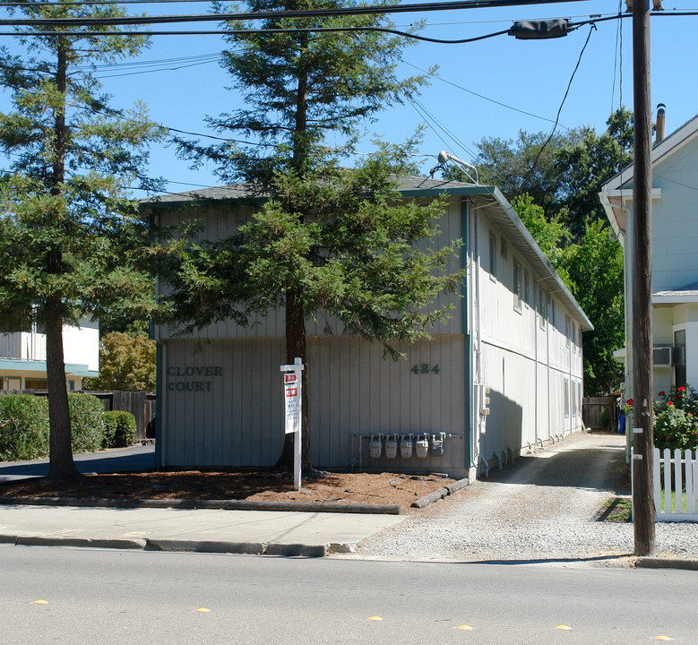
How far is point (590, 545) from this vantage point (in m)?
10.2

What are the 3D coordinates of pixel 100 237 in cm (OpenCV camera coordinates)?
(-433, -148, 1414)

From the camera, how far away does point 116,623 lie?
6340 mm

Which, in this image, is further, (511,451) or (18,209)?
(511,451)

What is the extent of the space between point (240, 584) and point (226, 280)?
6.54 metres

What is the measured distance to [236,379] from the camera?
702 inches

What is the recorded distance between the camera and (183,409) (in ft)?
59.4

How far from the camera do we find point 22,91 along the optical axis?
571 inches

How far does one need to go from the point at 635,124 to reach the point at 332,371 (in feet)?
29.9

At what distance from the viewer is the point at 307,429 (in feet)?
50.2

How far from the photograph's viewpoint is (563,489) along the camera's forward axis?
50.2 ft

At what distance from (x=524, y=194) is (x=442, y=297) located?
37912mm

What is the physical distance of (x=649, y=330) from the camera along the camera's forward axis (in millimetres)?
9766

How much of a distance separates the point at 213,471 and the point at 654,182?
11.4m

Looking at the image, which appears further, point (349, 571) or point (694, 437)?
point (694, 437)

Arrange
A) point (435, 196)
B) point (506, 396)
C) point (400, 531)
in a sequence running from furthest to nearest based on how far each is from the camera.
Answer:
point (506, 396) > point (435, 196) > point (400, 531)

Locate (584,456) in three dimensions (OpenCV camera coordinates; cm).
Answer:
(658, 374, 2266)

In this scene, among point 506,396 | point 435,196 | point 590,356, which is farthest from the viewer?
point 590,356

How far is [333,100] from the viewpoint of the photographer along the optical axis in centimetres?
1532

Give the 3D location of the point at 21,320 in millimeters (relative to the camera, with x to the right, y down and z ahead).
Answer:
(-5737, -39, 14188)

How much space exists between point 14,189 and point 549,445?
20095mm

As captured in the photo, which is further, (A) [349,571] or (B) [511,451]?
(B) [511,451]

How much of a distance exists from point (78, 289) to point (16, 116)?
3346mm
